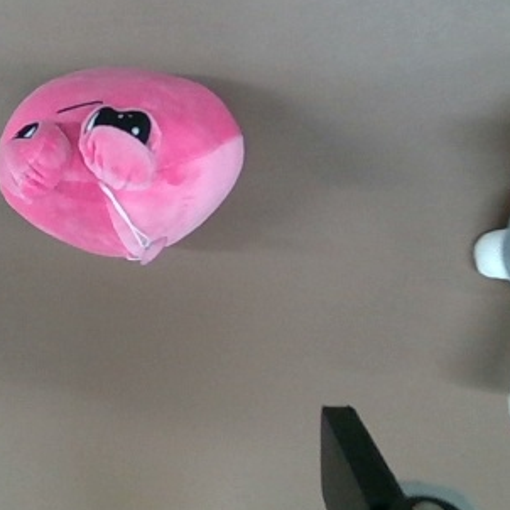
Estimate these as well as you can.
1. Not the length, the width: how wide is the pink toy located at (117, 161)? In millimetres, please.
The physical width of the pink toy located at (117, 161) comes out to 158 mm.
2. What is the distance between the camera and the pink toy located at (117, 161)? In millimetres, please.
The z-distance from the camera to the pink toy located at (117, 161) is 392 mm.
